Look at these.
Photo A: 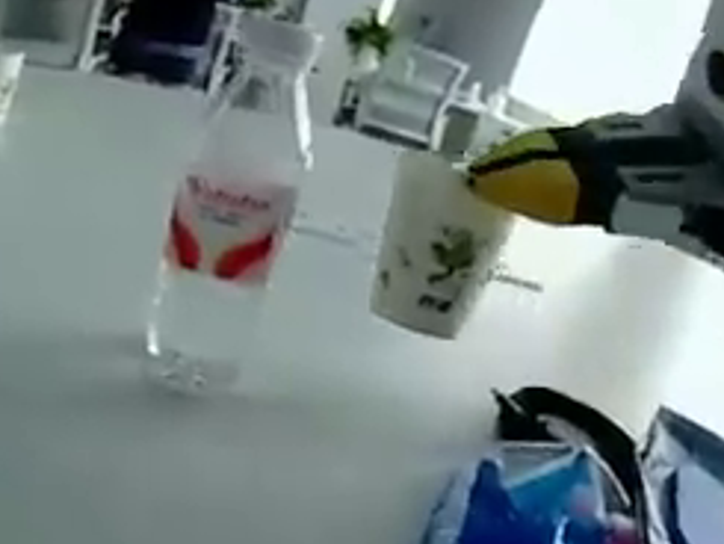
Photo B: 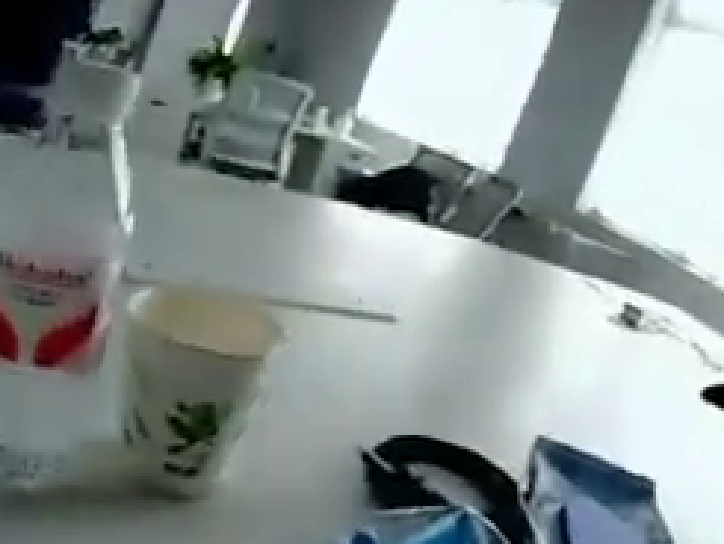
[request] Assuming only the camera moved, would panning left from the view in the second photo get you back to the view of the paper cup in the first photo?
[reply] yes
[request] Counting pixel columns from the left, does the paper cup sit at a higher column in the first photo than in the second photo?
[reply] yes
